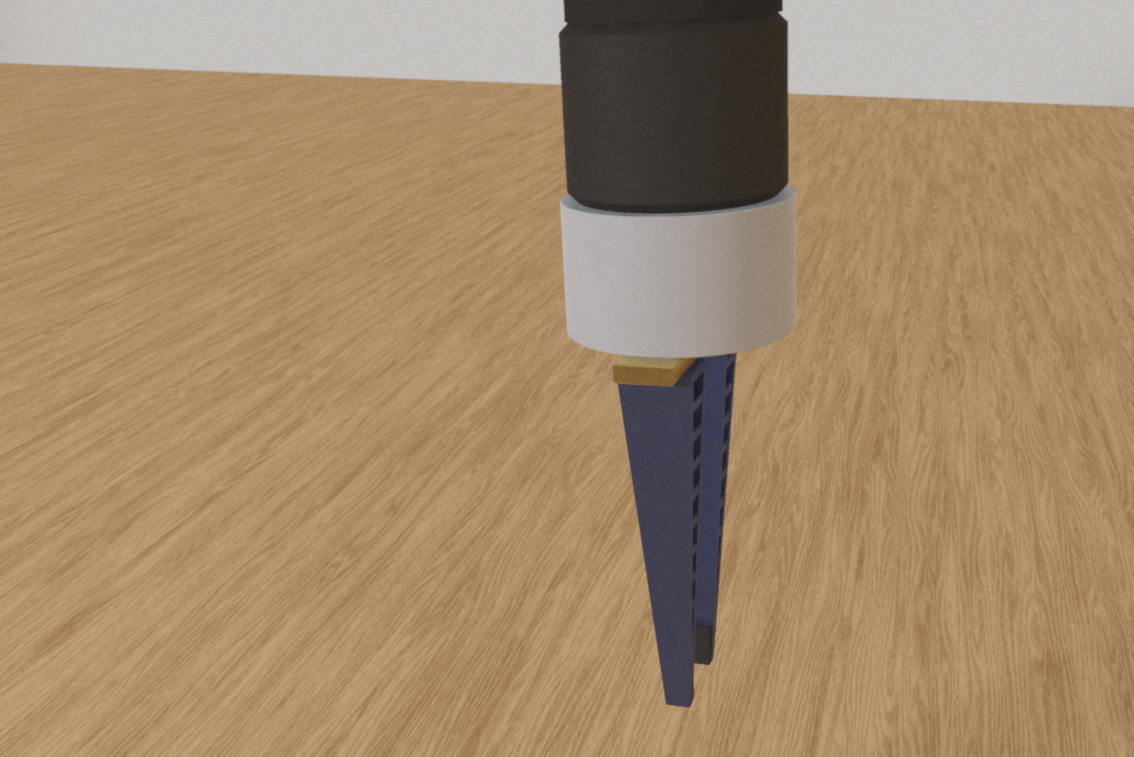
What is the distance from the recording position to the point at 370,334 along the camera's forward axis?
170.6cm

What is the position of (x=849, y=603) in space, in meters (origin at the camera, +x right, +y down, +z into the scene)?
(0.225, 0.179, 1.040)

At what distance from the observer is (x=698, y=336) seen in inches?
14.75

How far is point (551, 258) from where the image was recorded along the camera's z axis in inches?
82.55

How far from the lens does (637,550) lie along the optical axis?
112.4 centimetres

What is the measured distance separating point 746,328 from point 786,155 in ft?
0.173

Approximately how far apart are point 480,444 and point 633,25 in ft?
3.325

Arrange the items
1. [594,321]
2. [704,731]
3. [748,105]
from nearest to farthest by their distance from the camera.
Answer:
[748,105] < [594,321] < [704,731]

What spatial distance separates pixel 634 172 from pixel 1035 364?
1.360 m

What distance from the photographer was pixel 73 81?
14.133 ft

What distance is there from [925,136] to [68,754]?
2.888 metres

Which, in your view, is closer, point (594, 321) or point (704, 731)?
point (594, 321)

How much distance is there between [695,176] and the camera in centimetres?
36.3

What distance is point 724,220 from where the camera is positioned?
366 mm

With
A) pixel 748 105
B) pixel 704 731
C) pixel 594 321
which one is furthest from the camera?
pixel 704 731

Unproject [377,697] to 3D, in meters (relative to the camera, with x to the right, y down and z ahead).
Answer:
(-0.132, 0.222, 0.910)

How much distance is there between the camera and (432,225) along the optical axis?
231.6 cm

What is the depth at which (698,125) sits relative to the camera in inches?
14.14

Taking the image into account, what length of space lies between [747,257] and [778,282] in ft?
0.053

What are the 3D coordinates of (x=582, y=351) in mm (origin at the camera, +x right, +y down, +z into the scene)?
(20, -34, 1644)

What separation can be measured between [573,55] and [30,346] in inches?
57.11
